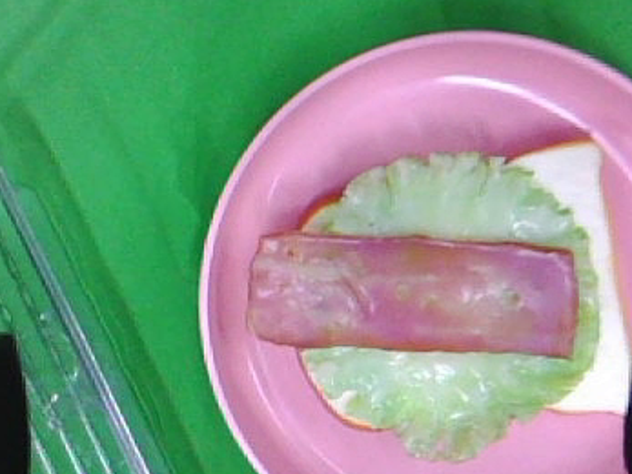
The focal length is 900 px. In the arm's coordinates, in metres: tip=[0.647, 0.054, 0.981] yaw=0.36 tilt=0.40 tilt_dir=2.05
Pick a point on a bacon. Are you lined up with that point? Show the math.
Bacon: at (412, 294)
Spot straight below the gripper: (341, 256)
Offset right in the image ≈ 0.027 m
Offset up in the image ≈ -0.013 m
Image right, in the arm's axes = (cos(yaw), sin(yaw)) = (cos(0.36), sin(0.36)) = (0.936, 0.352)
Image up, in the arm's axes = (-sin(yaw), cos(yaw)) = (-0.352, 0.936)
Move = offset right × image right + offset up × image up = 0.027 × (0.936, 0.352) + (-0.013) × (-0.352, 0.936) = (0.030, -0.003) m
Goal = tip + move = (0.647, 0.054) + (0.030, -0.003) = (0.677, 0.051) m
Distance to move = √(0.030² + (-0.003)²) = 0.030 m
Lined up (within 0.02 m)? 0.030 ≥ 0.02, so no
